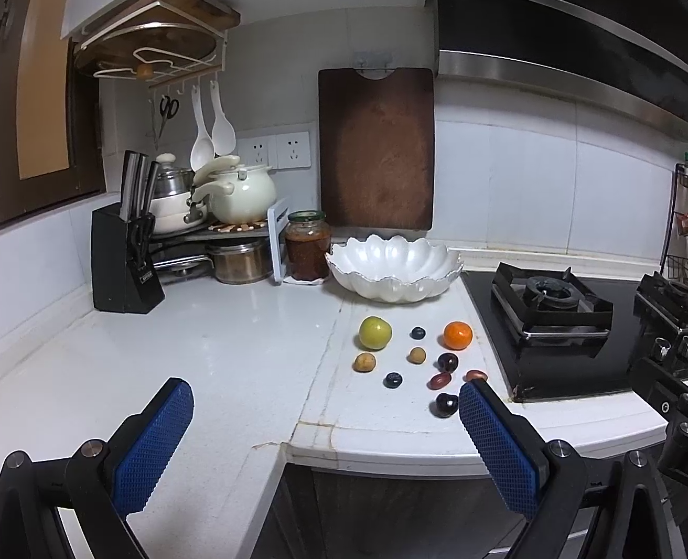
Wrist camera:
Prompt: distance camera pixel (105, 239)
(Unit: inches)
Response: Close to 20.0 inches.

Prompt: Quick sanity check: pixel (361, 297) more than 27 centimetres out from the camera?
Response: yes

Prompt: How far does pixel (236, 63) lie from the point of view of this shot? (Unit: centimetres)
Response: Its depth is about 66.6 centimetres.

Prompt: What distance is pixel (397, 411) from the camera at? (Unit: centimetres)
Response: It's 34.7 centimetres away.

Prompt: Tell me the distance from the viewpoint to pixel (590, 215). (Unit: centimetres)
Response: Roughly 68.0 centimetres from the viewpoint.

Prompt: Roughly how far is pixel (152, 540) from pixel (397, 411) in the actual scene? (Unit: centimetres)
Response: Approximately 29.6 centimetres.

